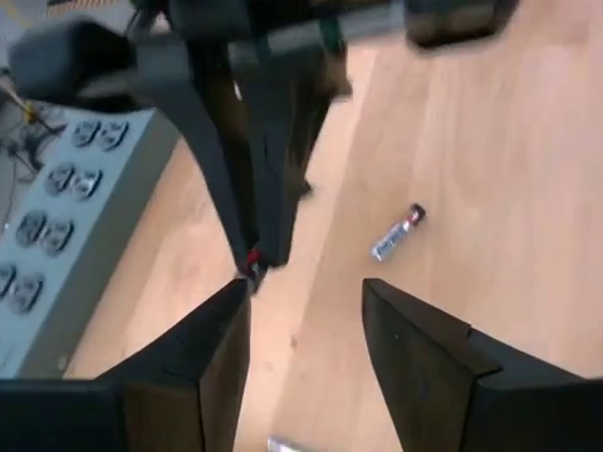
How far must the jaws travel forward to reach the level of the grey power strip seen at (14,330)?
164 mm.
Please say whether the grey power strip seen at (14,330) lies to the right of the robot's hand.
No.
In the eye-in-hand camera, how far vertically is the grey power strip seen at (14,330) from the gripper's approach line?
Down 121 mm.
